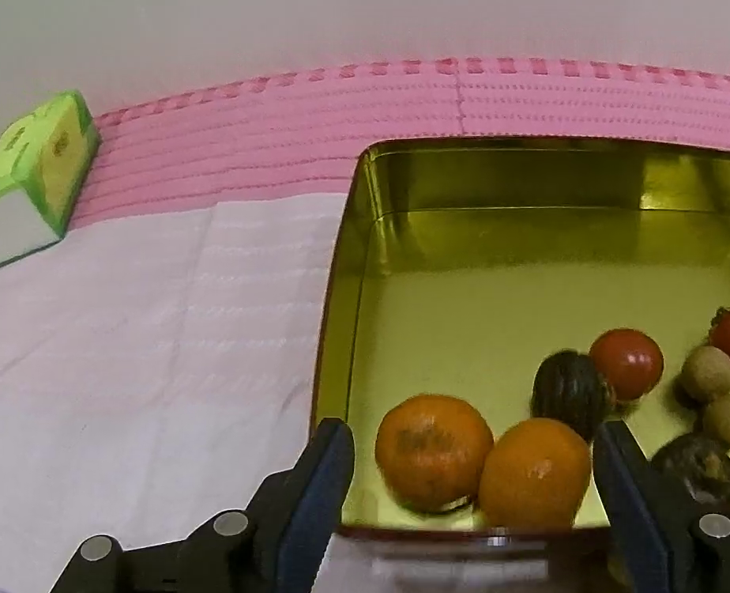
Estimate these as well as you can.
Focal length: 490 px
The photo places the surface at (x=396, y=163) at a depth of 234mm.
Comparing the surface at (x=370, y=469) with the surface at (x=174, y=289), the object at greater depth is the surface at (x=174, y=289).
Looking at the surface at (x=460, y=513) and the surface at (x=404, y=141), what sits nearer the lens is the surface at (x=460, y=513).
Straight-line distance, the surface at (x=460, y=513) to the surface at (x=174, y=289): 190mm.
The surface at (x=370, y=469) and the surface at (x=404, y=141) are 149mm apart.
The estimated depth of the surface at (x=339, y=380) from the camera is 187mm.
